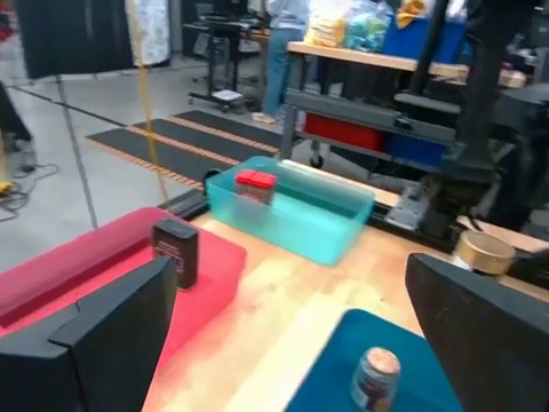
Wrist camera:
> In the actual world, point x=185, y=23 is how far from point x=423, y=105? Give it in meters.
5.979 meters
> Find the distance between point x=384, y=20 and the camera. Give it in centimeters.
228.0 centimeters
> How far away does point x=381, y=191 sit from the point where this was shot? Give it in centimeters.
83.7 centimeters
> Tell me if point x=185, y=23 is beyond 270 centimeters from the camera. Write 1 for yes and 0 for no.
1
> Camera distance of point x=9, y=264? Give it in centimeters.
171.3 centimeters
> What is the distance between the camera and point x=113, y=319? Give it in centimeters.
7.3 centimeters
